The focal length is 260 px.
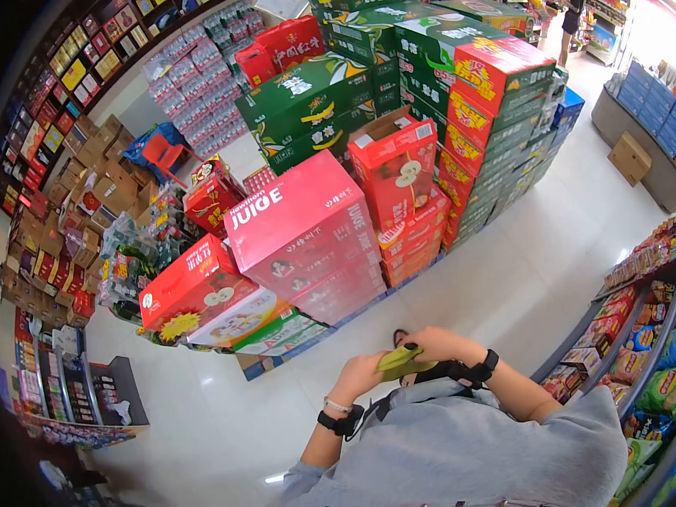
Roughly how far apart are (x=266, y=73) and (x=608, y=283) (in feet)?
7.16

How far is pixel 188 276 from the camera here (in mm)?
612

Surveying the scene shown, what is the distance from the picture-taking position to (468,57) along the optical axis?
0.41 meters

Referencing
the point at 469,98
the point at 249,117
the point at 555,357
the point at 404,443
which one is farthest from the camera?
the point at 555,357

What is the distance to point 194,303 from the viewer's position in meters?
0.66

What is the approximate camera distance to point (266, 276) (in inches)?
27.12

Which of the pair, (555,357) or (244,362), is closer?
(555,357)

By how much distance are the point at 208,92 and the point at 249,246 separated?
100.58 inches

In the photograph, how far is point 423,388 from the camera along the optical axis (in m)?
0.46

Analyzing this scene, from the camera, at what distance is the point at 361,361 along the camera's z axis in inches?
18.11

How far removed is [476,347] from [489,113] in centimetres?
51.9

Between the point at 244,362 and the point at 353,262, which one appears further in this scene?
the point at 244,362

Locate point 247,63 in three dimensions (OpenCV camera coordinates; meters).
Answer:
(-0.462, -0.883, 0.936)

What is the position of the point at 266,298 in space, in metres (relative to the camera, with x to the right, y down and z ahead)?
(-0.235, 0.147, 0.814)

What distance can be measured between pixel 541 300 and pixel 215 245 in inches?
67.14

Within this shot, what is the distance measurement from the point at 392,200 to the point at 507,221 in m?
1.08

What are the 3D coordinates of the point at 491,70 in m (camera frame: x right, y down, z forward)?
(0.317, -0.392, 0.380)

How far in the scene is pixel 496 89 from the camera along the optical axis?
409mm

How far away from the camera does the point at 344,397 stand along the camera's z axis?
1.381 feet

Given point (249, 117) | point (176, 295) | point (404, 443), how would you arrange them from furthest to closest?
point (249, 117)
point (176, 295)
point (404, 443)

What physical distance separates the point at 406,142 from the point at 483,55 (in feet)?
0.99

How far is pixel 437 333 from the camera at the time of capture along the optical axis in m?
0.42

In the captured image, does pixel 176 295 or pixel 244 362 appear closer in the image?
pixel 176 295
